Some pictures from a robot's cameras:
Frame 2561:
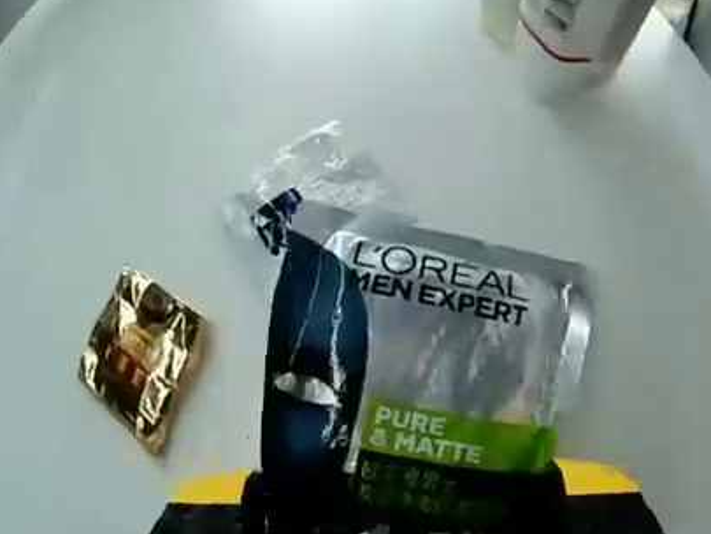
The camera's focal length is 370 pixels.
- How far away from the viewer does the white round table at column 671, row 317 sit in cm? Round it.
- 12 centimeters
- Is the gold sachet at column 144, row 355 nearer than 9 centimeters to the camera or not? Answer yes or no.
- no
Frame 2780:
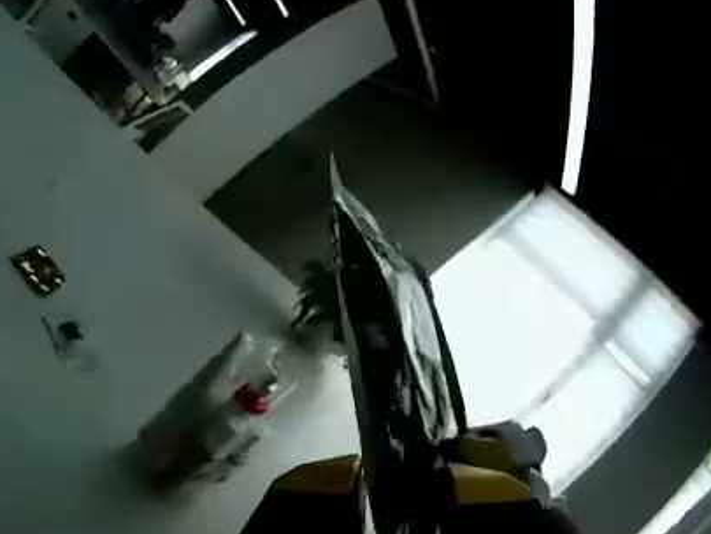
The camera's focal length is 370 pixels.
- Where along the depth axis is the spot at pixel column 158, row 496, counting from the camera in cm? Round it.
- 26 centimeters
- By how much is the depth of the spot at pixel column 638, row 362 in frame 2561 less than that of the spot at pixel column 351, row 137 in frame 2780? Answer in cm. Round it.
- 347 centimeters
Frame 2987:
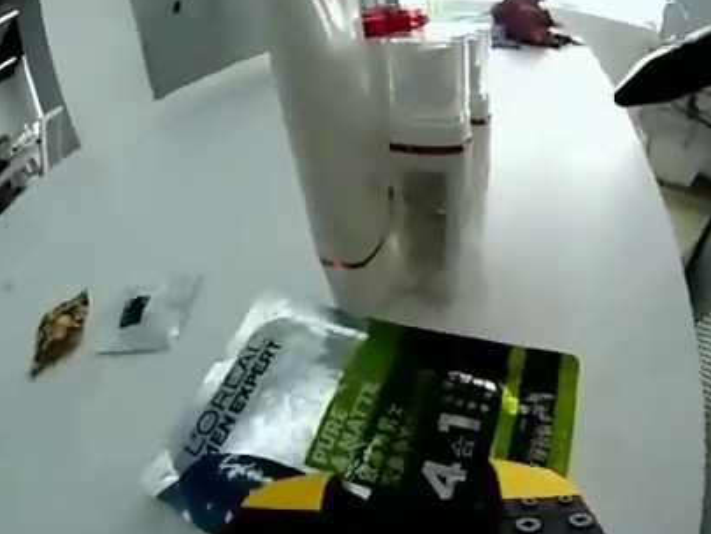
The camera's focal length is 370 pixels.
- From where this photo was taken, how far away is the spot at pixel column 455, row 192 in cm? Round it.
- 14 centimeters
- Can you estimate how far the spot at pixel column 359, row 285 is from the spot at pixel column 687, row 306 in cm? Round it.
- 18 centimeters
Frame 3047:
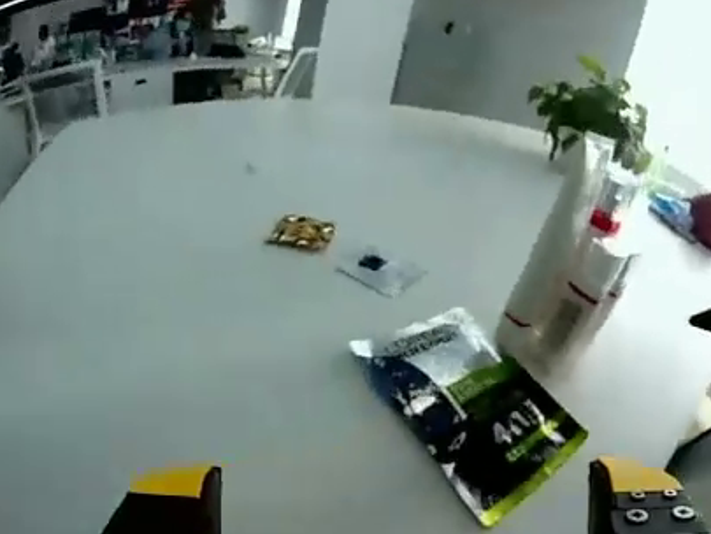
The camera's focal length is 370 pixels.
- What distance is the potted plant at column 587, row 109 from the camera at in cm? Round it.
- 79 centimeters
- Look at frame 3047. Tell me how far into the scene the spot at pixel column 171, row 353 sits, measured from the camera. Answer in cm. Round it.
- 24 centimeters
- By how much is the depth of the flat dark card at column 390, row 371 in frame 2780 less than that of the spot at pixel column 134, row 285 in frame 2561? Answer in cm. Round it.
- 4 centimeters
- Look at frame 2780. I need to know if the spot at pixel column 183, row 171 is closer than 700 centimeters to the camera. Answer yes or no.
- yes
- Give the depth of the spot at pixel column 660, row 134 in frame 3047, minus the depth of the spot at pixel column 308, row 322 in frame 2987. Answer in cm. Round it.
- 151 centimeters
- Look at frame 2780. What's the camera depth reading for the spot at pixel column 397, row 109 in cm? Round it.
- 361 centimeters
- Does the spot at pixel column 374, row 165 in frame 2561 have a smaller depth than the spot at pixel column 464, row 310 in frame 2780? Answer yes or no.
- yes
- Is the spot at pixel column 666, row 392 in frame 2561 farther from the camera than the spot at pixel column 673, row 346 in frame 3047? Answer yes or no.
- no
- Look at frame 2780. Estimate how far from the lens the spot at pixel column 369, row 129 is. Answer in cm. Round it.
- 358 centimeters
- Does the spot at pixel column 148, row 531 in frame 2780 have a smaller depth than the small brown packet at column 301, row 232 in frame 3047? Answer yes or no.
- yes
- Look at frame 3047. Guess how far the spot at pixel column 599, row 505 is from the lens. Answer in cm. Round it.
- 7 centimeters
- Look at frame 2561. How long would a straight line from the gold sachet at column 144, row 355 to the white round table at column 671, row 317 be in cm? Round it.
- 23 centimeters
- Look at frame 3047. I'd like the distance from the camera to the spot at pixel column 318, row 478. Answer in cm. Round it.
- 19 centimeters
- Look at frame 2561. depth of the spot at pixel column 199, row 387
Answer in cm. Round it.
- 13 centimeters
